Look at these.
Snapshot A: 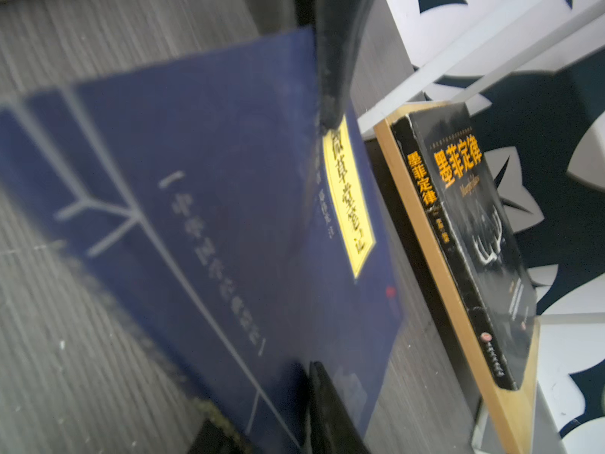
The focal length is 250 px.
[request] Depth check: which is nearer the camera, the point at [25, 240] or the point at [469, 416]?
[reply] The point at [25, 240].
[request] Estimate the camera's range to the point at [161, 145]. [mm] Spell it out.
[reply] Forty-one millimetres.
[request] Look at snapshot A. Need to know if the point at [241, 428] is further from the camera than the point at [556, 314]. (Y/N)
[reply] N.
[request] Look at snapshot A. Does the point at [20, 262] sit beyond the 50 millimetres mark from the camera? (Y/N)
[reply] Y.
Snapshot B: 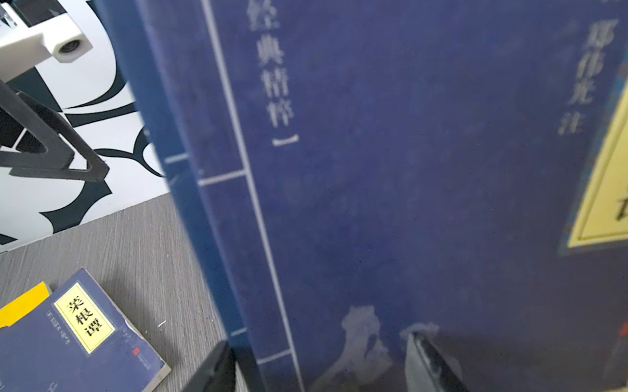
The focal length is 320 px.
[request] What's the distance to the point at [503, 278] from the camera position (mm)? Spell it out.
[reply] Ninety-one millimetres.
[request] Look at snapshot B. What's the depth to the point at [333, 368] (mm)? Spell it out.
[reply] Ninety-seven millimetres.
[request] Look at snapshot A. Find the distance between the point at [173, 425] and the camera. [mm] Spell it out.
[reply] Ninety-five millimetres.
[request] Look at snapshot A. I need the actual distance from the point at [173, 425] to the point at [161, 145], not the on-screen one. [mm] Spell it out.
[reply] One hundred four millimetres.
